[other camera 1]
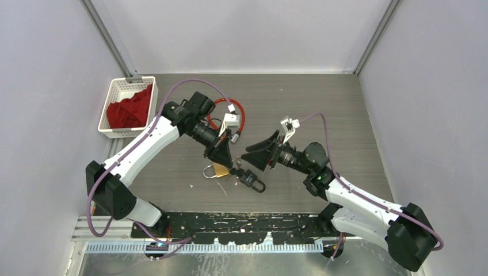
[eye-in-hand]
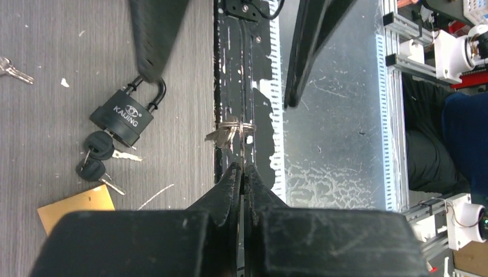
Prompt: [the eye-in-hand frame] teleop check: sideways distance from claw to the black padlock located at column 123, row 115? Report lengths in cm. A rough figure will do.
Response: Left 14 centimetres.

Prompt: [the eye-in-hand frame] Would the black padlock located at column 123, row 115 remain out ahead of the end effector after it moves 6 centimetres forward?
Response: Yes.

